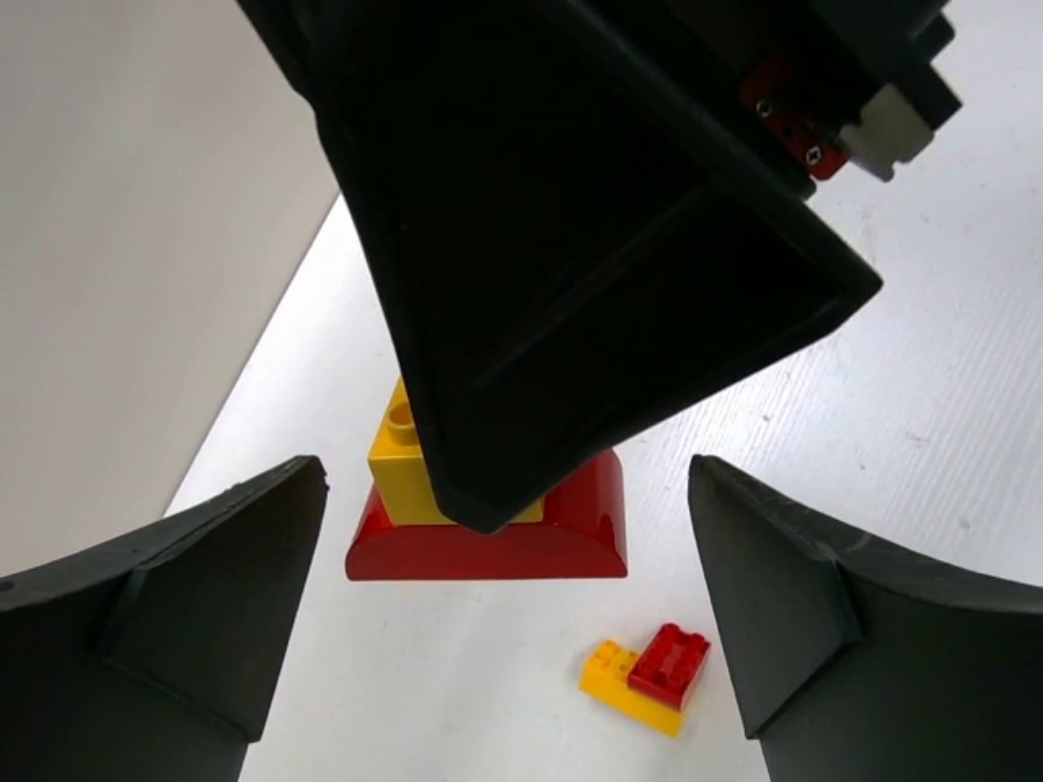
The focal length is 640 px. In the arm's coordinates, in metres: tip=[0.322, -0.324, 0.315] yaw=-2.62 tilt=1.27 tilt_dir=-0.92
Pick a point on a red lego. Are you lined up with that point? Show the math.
Red lego: pixel (664, 675)
Spot straight below the gripper: (501, 469)
Error right in the image: about -0.020 m, after correcting for the viewing angle (in raw pixels, the point is right of the landing spot)
Error up in the image: about -0.059 m
Image right, in the arm's axes = (cos(yaw), sin(yaw)) = (cos(-2.62), sin(-2.62)) = (-0.867, -0.498)
Image up, in the arm's axes = (-sin(yaw), cos(yaw)) = (0.498, -0.867)
Move = error right * image right + error up * image up = -0.020 * (-0.867, -0.498) + (-0.059) * (0.498, -0.867) = (-0.012, 0.061) m
New position = tip + move = (0.322, -0.324) + (-0.012, 0.061) = (0.310, -0.263) m
Distance to move = sqrt((-0.012)^2 + 0.061^2) = 0.062 m
Lined up (within 0.02 m)? 0.062 >= 0.02, so no
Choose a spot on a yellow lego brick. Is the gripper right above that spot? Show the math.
Yellow lego brick: pixel (396, 465)
Spot straight below the gripper: (501, 469)
Error right in the image: about -0.005 m
Error up in the image: about -0.007 m
Image right, in the arm's axes = (cos(yaw), sin(yaw)) = (cos(-2.62), sin(-2.62)) = (-0.867, -0.498)
Image up, in the arm's axes = (-sin(yaw), cos(yaw)) = (0.498, -0.867)
Move = error right * image right + error up * image up = -0.005 * (-0.867, -0.498) + (-0.007) * (0.498, -0.867) = (0.001, 0.009) m
New position = tip + move = (0.322, -0.324) + (0.001, 0.009) = (0.323, -0.315) m
Distance to move = sqrt(0.001^2 + 0.009^2) = 0.009 m
Lined up (within 0.02 m)? 0.009 < 0.02, so yes
